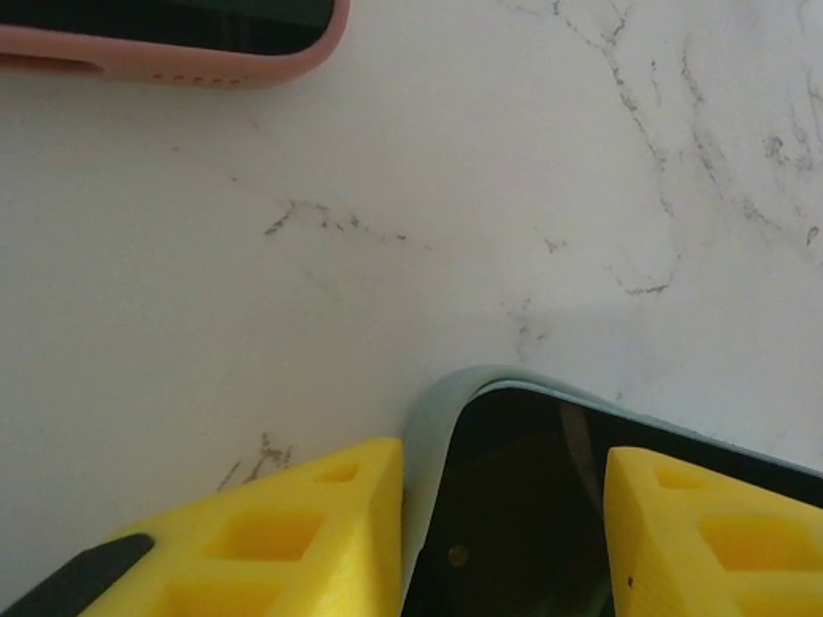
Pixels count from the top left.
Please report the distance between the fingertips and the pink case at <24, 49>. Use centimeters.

around 7.9 centimeters

